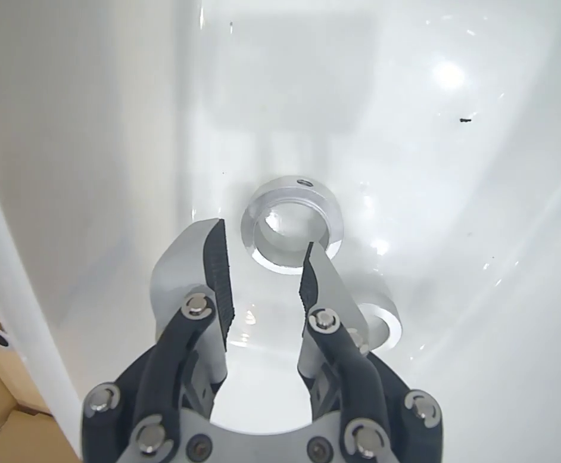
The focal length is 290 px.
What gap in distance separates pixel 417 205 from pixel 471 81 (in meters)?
0.054

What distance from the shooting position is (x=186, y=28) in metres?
0.112

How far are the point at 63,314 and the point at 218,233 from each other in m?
0.080

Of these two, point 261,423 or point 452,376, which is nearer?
point 452,376

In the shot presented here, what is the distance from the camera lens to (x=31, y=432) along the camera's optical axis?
11.58 inches

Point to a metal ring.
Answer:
(292, 189)

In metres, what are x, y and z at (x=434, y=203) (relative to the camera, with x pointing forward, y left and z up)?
(0.140, -0.073, 0.013)

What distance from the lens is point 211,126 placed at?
5.12 inches

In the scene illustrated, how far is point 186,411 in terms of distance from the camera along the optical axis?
61mm

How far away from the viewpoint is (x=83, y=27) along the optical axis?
101 millimetres

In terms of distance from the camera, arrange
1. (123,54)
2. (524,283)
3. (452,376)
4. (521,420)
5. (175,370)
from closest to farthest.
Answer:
(175,370) → (123,54) → (524,283) → (452,376) → (521,420)

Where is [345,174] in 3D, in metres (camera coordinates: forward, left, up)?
(0.137, -0.030, 0.026)

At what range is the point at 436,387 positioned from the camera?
0.211 m

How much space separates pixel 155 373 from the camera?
6.8 cm

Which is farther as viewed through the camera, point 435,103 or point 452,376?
point 452,376

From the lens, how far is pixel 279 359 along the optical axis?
0.209 metres

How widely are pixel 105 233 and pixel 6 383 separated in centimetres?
33.4

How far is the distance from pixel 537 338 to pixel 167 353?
0.732 ft
